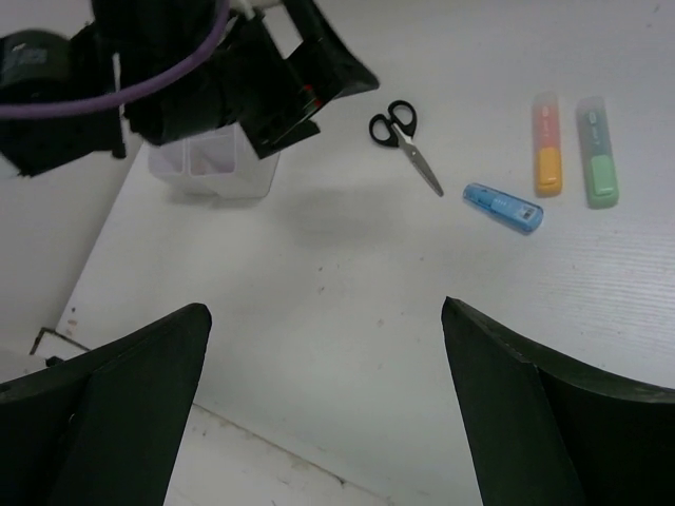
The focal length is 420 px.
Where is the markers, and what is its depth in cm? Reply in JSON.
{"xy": [503, 206], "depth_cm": 41.6}
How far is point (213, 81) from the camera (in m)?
0.292
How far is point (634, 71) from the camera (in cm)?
41.5
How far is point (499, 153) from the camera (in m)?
0.455
